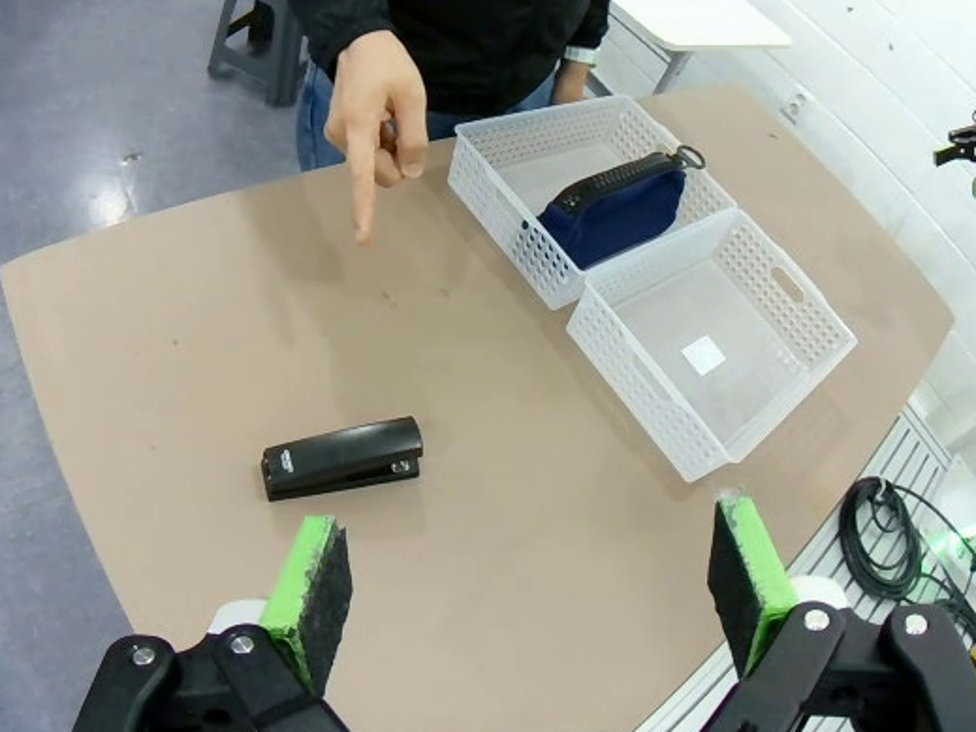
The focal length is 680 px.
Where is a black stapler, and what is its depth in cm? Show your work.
Location: (339, 454)
Edges: (261, 473), (422, 445)
Span in pixels = √((422 - 261)² + (473 - 445)²) = 163 px
True span ≈ 11.7 cm
Distance from the camera = focal length · true span / span in pixels = 680 · 11.7 / 163 = 48.8 cm
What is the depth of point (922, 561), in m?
0.851
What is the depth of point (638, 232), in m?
0.761
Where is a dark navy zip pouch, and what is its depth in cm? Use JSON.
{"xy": [617, 207], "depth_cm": 70.1}
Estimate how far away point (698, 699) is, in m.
0.537
